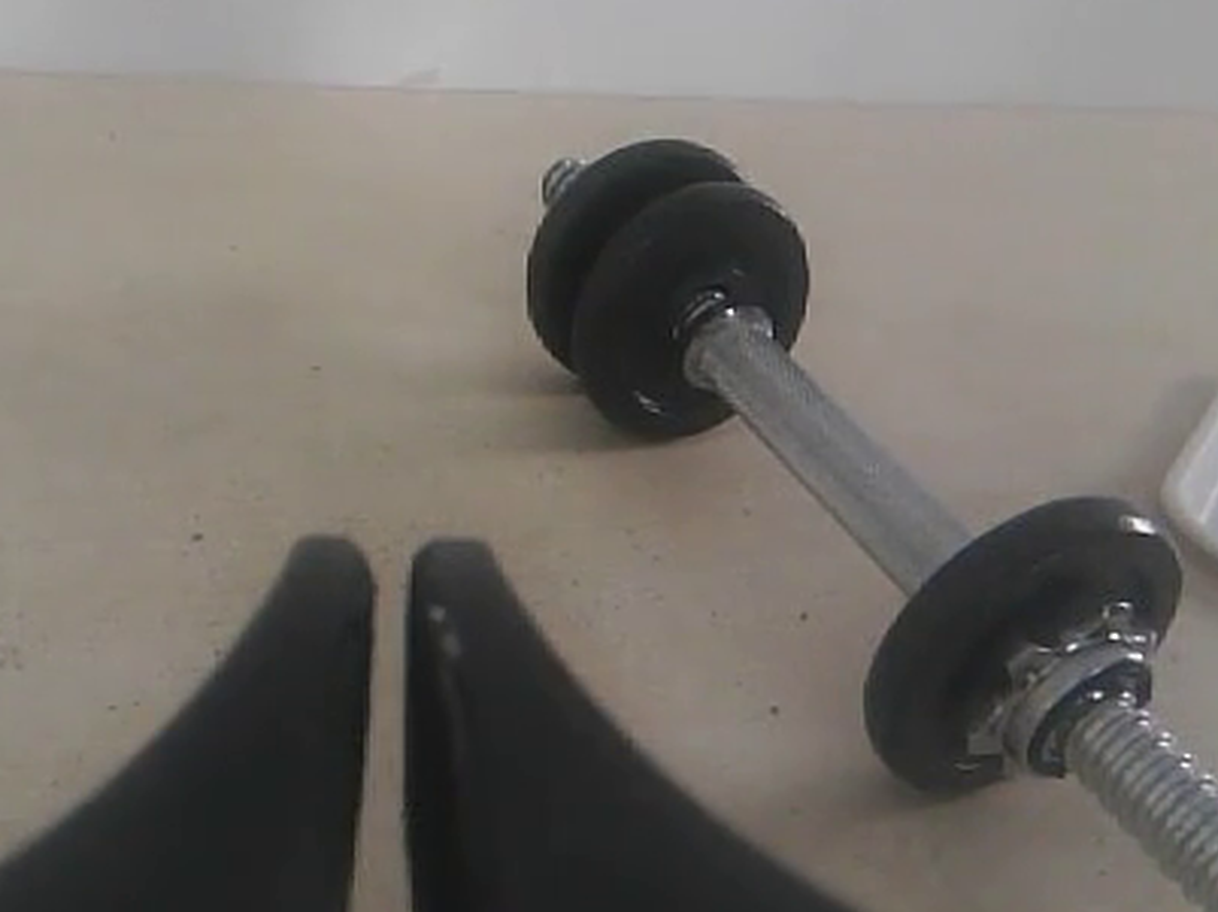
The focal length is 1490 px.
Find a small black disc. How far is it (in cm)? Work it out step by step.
Pixel: (1037, 577)
Edge pixels: (879, 753), (1145, 518)
Size in the image = √((1145 - 879)² + (753 - 518)²) = 355 px
Actual size ≈ 8.8 cm
Depth = focal length × actual size / size in the image = 1490 × 8.8 / 355 = 36.9 cm
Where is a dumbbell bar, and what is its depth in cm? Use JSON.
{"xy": [668, 268], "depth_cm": 47.8}
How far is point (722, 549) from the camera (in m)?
0.475
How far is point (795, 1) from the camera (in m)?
0.806
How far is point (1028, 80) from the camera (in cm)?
91.0
